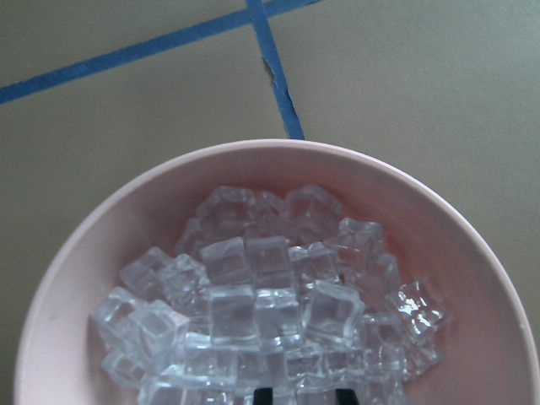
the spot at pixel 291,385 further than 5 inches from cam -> Yes
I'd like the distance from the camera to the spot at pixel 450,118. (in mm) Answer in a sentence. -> Seen from the camera, the spot at pixel 450,118 lies at a depth of 248 millimetres.
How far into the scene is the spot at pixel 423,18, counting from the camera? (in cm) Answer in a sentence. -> Seen from the camera, the spot at pixel 423,18 lies at a depth of 25 centimetres.
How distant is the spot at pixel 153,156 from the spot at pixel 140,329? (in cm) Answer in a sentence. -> Taking depth into account, the spot at pixel 140,329 and the spot at pixel 153,156 are 11 centimetres apart.
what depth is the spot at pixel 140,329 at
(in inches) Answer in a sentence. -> Along the camera's viewing axis, the spot at pixel 140,329 is 7 inches out.
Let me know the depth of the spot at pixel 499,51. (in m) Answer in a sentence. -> The spot at pixel 499,51 lies at roughly 0.25 metres from the camera.
